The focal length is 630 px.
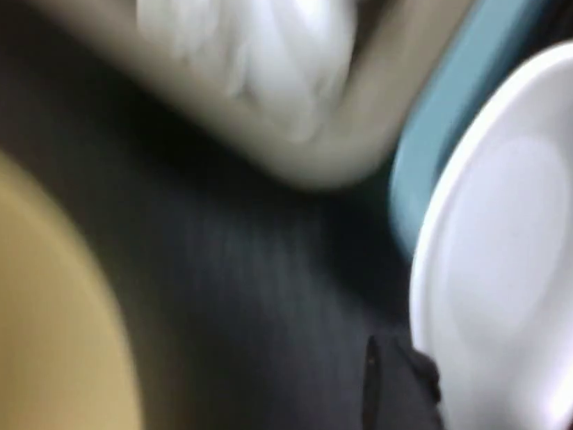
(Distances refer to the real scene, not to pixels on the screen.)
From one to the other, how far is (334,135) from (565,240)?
108 millimetres

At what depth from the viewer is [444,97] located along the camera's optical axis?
23.7cm

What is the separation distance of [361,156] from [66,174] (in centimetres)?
14.9

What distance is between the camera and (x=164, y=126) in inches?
12.02

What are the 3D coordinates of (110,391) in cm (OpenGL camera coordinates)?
(-6.8, -6.9, -24.4)

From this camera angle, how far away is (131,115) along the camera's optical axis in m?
0.305

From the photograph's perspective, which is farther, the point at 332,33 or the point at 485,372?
the point at 332,33

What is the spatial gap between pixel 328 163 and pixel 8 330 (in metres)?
0.155

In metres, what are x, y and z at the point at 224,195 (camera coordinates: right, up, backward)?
(-0.030, 0.010, -0.304)

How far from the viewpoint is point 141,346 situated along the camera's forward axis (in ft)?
0.963

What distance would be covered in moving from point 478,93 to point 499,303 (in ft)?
0.395

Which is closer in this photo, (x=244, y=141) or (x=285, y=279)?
(x=244, y=141)

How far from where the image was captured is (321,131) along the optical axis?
0.825ft

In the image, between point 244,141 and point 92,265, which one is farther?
point 92,265

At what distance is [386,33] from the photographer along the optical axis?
273 mm

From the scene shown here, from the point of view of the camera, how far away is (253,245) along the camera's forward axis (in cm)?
30.3

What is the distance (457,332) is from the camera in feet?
0.462
